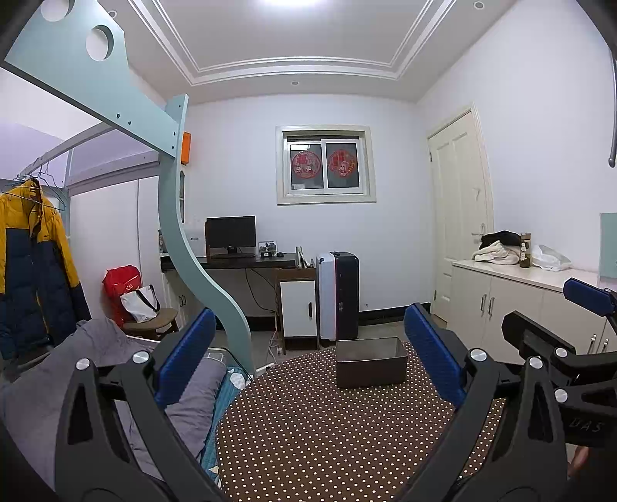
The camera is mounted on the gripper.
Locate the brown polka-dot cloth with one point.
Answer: (328,436)
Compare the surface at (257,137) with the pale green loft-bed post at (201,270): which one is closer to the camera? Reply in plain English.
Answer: That would be the pale green loft-bed post at (201,270).
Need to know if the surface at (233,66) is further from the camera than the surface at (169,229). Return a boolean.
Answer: True
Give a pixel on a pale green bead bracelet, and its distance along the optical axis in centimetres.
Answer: This photo doesn't show any pale green bead bracelet.
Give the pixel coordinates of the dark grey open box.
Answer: (371,362)
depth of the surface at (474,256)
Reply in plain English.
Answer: Roughly 135 cm.
